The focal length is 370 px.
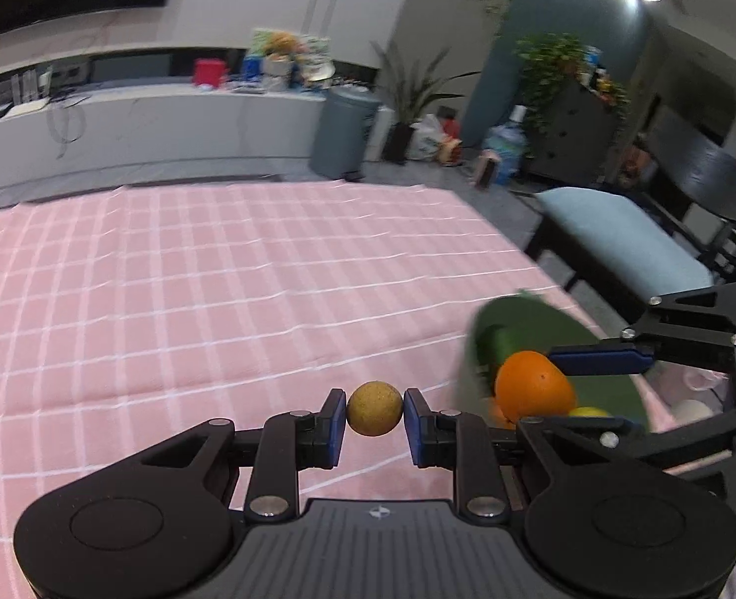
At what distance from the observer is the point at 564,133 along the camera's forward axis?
6.988 ft

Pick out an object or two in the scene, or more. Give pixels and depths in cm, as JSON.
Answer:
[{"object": "grey bin", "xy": [342, 132], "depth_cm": 138.2}, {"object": "light blue bench", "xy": [620, 237], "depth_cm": 56.5}, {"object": "long grey counter", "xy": [144, 127], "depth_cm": 112.3}, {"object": "dark green bowl", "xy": [535, 316], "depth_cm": 32.2}, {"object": "small round yellow-brown fruit", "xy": [374, 416], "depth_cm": 14.8}]

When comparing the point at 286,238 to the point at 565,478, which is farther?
the point at 286,238

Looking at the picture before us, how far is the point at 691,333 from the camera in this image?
4.72 inches

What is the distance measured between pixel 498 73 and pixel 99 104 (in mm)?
2159

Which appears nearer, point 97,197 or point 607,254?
point 97,197

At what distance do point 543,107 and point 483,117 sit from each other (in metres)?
0.417

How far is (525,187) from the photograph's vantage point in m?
2.154

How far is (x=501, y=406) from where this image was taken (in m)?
0.165

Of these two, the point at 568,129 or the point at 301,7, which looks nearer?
the point at 301,7

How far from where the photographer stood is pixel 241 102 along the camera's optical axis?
1.268 m

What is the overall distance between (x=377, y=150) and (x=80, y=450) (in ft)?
5.899

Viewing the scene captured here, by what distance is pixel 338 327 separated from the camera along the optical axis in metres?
0.332

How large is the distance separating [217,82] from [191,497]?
163.9cm

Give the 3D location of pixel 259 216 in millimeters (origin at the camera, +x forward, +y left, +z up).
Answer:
(435, 133, 102)

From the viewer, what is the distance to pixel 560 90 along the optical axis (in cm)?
189.4

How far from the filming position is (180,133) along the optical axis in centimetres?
122.5

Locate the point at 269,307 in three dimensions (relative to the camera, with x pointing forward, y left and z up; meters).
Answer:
(0.326, 0.089, -0.007)
